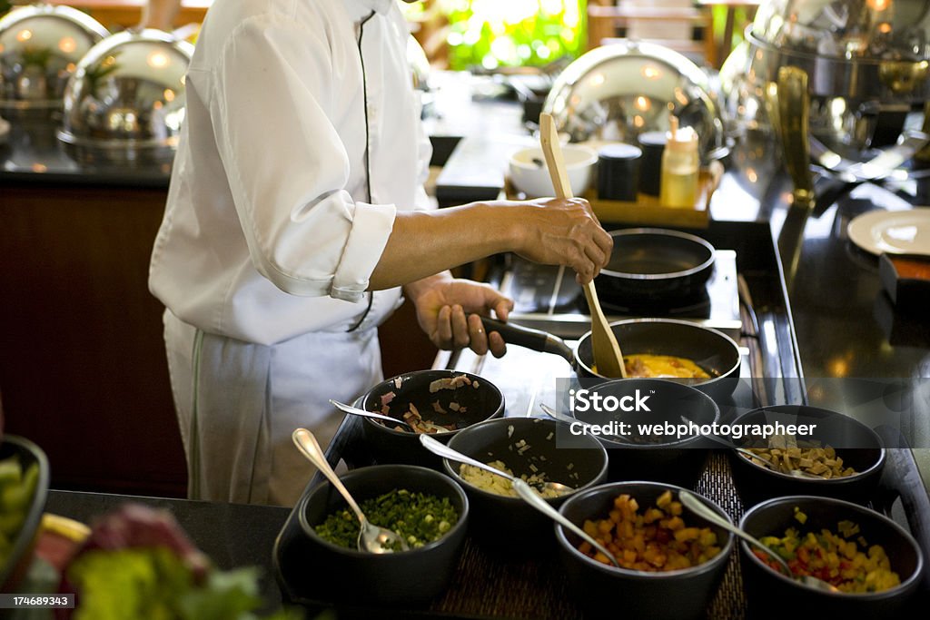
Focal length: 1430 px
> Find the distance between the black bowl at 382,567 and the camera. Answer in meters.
Approximately 1.29 metres.
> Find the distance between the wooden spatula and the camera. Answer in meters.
Approximately 1.72 metres.
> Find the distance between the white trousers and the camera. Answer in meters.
Approximately 1.90 metres.
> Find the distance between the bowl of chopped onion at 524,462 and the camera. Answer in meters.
Approximately 1.52 metres.
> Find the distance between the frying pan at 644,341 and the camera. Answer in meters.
Approximately 1.83 metres.
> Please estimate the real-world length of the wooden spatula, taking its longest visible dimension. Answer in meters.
I make the wooden spatula about 0.33 metres.
